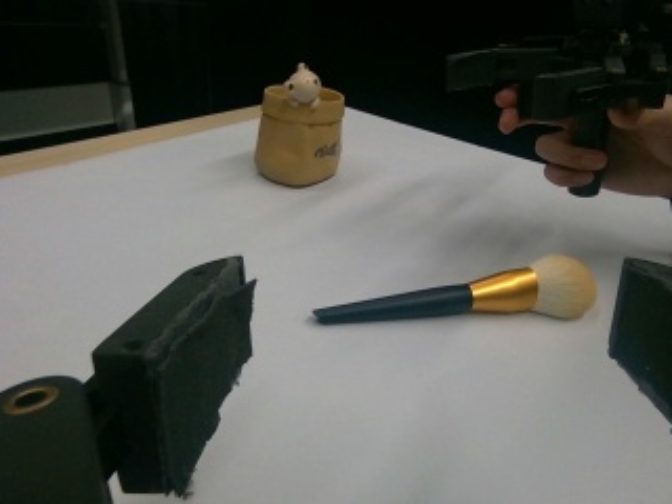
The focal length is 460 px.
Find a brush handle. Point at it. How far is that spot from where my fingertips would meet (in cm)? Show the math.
Where the fingertips would meet: pixel (429, 282), depth ≈ 11.4 cm
Brush handle: pixel (437, 301), depth ≈ 28.5 cm
Ahead = object depth − fingertip depth = 28.5 − 11.4 = 17.1 cm
Right of the fingertips ≈ 2.0 cm
Down from the fingertips ≈ 2.3 cm
Straight-line distance = √(ahead² + right² + down²) = √(17.1² + 2.0² + 2.3²) = 17.4 cm
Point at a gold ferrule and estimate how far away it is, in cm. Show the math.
Position in the image: (507, 290)
Edge pixels: (504, 271), (504, 311)
Size in pixels = 311 − 271 = 40 px
Actual size ≈ 2.6 cm
Depth = focal length × actual size ÷ size in pixels = 460 × 2.6 ÷ 40 = 29.9 cm
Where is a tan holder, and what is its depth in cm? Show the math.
Position in the image: (299, 131)
Edge pixels: (258, 134), (342, 139)
Size in pixels = √((342 − 258)² + (139 − 134)²) = 84 px
Actual size ≈ 7.7 cm
Depth = focal length × actual size ÷ size in pixels = 460 × 7.7 ÷ 84 = 42.2 cm
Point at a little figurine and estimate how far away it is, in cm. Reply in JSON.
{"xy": [303, 85], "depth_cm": 37.6}
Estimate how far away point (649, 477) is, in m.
0.215
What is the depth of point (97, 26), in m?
1.463
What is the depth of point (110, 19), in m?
1.469
